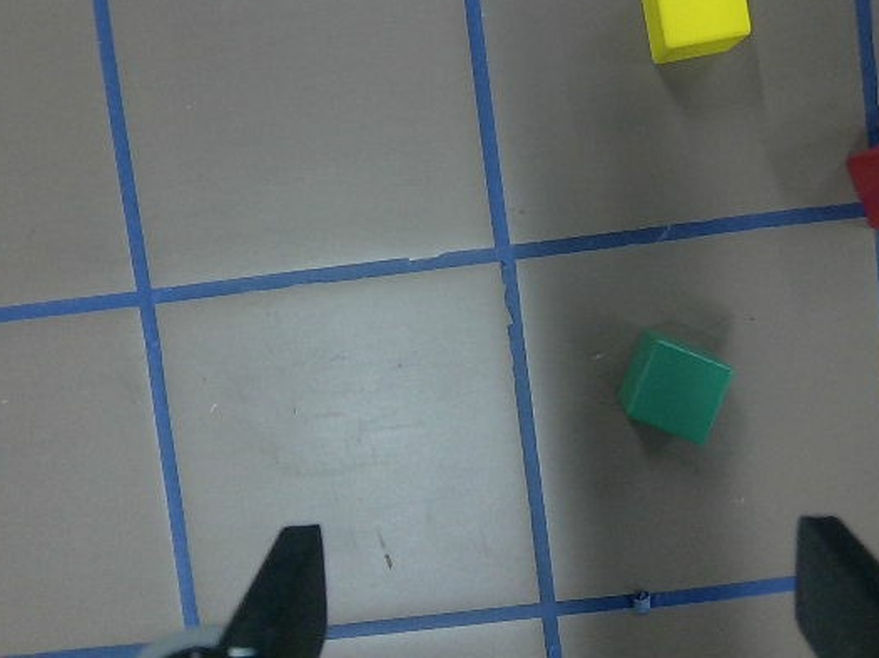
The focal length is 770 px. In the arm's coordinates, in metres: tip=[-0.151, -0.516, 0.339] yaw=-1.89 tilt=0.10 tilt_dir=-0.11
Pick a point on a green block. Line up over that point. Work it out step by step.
Green block: pixel (674, 391)
Where the gripper would land: (530, 342)
Gap right in the picture ~ 0.083 m
Gap up in the picture ~ -0.024 m
Picture right, in the arm's axes = (cos(yaw), sin(yaw)) = (cos(-1.89), sin(-1.89)) = (-0.314, -0.949)
Picture up, in the arm's axes = (-sin(yaw), cos(yaw)) = (0.949, -0.314)
Move = gap right * picture right + gap up * picture up = 0.083 * (-0.314, -0.949) + (-0.024) * (0.949, -0.314) = (-0.049, -0.071) m
New position = tip + move = (-0.151, -0.516) + (-0.049, -0.071) = (-0.200, -0.587) m
Distance to move = sqrt((-0.049)**2 + (-0.071)**2) = 0.086 m
Lined up before moving (within 0.02 m)? 0.086 >= 0.02, so no
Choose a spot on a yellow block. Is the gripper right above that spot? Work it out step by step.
Yellow block: pixel (696, 5)
Where the gripper would land: (530, 342)
Gap right in the picture ~ 0.098 m
Gap up in the picture ~ 0.197 m
Picture right, in the arm's axes = (cos(yaw), sin(yaw)) = (cos(-1.89), sin(-1.89)) = (-0.314, -0.949)
Picture up, in the arm's axes = (-sin(yaw), cos(yaw)) = (0.949, -0.314)
Move = gap right * picture right + gap up * picture up = 0.098 * (-0.314, -0.949) + 0.197 * (0.949, -0.314) = (0.156, -0.155) m
New position = tip + move = (-0.151, -0.516) + (0.156, -0.155) = (0.005, -0.671) m
Distance to move = sqrt(0.156**2 + (-0.155)**2) = 0.220 m
Lined up (within 0.02 m)? 0.220 >= 0.02, so no
